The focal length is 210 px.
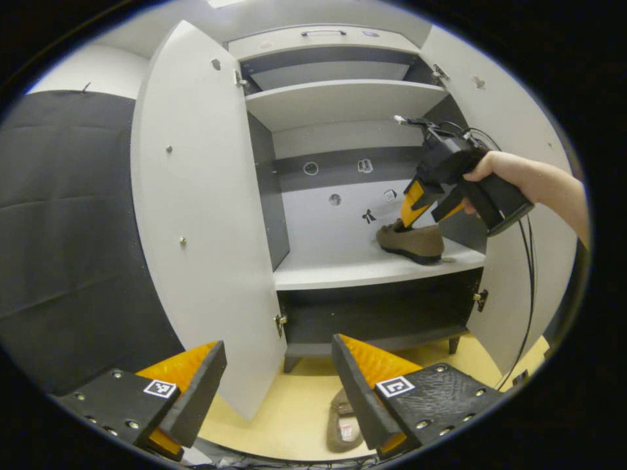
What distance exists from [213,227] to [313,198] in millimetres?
445

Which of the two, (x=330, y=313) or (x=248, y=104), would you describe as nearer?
(x=248, y=104)

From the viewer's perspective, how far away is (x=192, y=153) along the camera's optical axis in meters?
0.18

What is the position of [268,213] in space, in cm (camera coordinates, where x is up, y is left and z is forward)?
(5.8, 10.2, 46.9)

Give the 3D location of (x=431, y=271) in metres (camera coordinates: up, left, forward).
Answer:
(-0.079, -0.235, 0.357)

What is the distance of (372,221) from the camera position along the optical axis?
2.015 ft

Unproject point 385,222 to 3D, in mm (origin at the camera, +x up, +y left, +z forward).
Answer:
(41, -222, 610)

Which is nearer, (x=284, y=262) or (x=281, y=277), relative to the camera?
(x=281, y=277)

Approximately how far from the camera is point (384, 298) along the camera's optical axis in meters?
0.60

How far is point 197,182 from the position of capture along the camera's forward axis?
0.19m

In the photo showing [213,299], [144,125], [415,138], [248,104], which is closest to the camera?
[144,125]

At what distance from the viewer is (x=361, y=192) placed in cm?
60.5

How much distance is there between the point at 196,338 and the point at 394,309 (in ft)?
1.75

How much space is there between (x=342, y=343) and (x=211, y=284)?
150 millimetres

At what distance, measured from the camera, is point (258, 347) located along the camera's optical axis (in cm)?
28.6

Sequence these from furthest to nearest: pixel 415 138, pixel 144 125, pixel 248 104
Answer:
pixel 415 138 → pixel 248 104 → pixel 144 125

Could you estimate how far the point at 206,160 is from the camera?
204 mm

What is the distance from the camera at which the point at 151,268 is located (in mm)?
125

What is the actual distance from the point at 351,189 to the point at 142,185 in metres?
0.56

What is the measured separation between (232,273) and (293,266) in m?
0.26

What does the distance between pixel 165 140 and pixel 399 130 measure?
65.0cm

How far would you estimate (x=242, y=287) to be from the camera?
26.6 centimetres

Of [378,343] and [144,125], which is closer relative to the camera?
[144,125]
